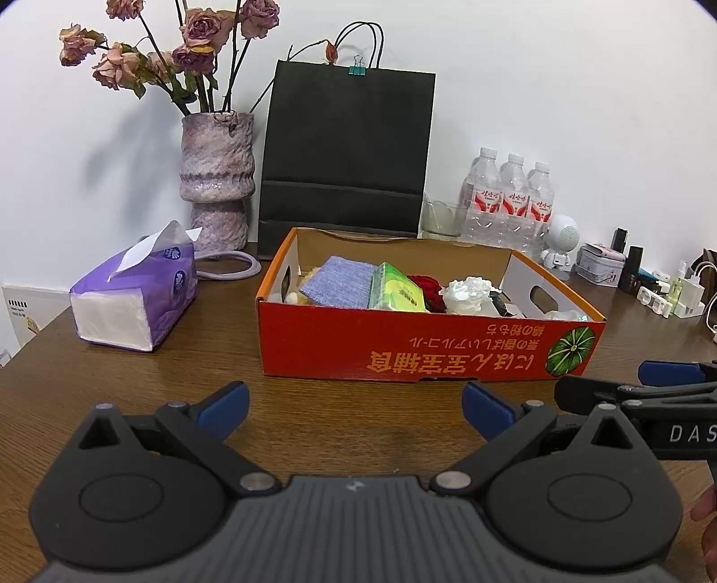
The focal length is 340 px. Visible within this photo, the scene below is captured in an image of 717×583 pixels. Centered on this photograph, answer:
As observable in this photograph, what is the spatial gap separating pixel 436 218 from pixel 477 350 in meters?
0.40

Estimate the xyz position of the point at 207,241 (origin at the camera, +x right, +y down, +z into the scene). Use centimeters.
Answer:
(-25.5, -10.3, 52.6)

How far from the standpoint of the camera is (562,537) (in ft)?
0.12

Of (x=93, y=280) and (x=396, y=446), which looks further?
(x=93, y=280)

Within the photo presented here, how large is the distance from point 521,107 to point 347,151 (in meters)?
0.39

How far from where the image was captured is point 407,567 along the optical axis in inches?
1.48

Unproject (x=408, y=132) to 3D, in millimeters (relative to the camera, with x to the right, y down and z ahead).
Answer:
(79, -260, 465)

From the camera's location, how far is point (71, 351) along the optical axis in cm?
25.4

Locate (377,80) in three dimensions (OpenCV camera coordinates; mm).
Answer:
(32, -346, 441)

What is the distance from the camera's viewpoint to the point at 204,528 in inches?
1.66

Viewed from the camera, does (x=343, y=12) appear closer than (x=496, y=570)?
No

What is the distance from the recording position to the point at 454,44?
19.17 inches

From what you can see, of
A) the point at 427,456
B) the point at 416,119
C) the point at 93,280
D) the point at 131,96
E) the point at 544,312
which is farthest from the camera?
the point at 131,96

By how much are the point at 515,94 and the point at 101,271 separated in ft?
2.45

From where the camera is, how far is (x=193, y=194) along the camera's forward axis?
478 mm

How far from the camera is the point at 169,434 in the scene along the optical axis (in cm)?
7.5

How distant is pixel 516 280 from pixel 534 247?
0.793 ft

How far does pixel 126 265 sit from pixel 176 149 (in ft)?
1.40

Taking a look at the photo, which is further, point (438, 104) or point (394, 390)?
point (438, 104)

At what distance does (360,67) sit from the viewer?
0.44m

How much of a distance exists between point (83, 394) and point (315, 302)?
22.6 cm

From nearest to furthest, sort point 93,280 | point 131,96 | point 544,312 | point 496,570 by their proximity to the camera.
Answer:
1. point 496,570
2. point 93,280
3. point 544,312
4. point 131,96

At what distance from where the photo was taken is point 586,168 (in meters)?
0.59
